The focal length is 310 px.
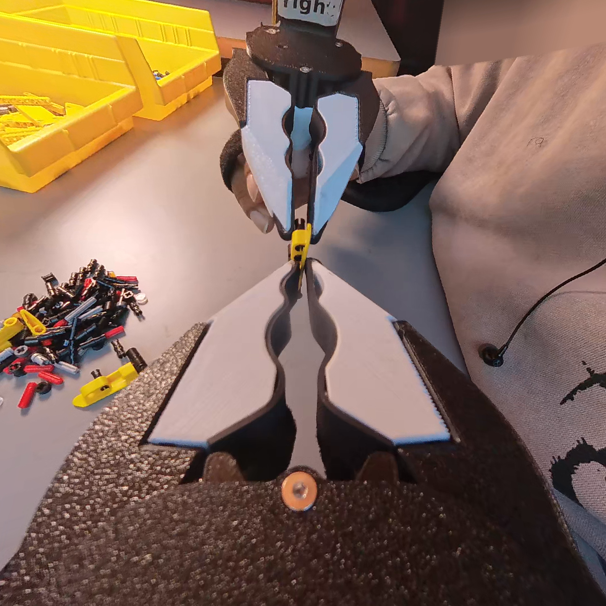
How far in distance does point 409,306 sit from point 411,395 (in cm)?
21.5

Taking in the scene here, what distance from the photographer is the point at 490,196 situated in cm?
24.0

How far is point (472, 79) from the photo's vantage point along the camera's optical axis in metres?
0.298

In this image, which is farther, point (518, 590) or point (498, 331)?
point (498, 331)

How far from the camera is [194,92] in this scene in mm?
522

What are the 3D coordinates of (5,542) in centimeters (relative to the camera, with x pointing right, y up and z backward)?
(-14.8, -11.9, -15.9)

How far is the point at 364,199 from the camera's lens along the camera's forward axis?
359 millimetres

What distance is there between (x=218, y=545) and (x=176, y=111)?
1.948 ft

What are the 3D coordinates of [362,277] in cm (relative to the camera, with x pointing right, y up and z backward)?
(5.8, 2.5, -29.5)

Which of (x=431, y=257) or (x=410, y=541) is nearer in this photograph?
(x=410, y=541)

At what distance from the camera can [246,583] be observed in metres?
0.043

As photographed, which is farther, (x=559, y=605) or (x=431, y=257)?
(x=431, y=257)

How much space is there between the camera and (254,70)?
17.7cm

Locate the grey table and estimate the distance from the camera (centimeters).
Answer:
(148, 231), 31.1 centimeters

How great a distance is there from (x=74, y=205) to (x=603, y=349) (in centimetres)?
44.7

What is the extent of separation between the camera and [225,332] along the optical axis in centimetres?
9.3

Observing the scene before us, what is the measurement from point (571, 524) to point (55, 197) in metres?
0.505

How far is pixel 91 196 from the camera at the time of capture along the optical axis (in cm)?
33.7
